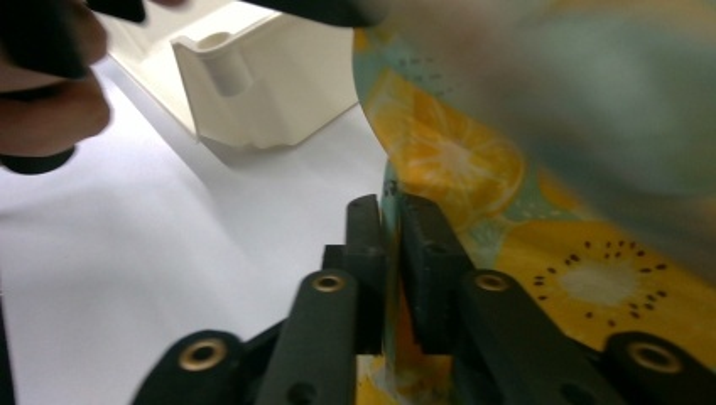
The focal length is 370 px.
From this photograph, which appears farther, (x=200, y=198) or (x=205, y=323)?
(x=200, y=198)

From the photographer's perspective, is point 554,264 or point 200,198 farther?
point 200,198

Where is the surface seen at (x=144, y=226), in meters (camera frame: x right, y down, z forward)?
(-0.125, 0.015, 0.215)

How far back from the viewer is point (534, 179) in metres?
0.14

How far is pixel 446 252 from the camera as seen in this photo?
0.07m

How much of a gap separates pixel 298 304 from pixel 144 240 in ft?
0.59

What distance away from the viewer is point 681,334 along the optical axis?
0.11 m

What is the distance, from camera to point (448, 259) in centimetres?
7.4

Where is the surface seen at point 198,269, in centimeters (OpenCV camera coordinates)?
(-8.1, 3.4, 18.7)

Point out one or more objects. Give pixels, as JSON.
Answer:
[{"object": "cloth", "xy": [448, 152]}]

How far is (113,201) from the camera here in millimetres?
236

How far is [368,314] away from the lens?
0.253 feet

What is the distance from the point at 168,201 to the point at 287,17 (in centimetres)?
13.1

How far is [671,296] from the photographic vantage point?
12.1 centimetres

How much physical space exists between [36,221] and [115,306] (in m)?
0.11

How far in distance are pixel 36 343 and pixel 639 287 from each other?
26.2 cm

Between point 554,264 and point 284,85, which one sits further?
point 284,85

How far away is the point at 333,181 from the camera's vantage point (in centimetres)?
20.7
